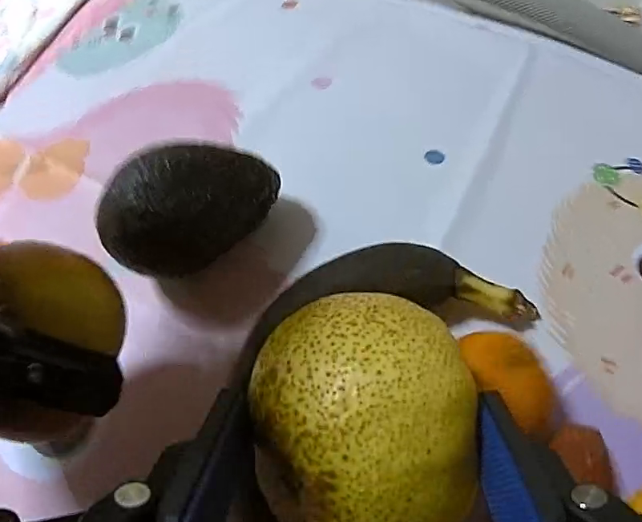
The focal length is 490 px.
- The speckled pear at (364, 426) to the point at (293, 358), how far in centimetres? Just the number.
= 2.4
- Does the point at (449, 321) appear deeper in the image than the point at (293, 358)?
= Yes
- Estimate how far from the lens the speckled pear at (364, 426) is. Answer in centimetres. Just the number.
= 9.5
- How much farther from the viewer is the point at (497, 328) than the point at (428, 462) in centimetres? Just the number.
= 10.6
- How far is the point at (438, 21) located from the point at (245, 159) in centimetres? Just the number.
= 22.0
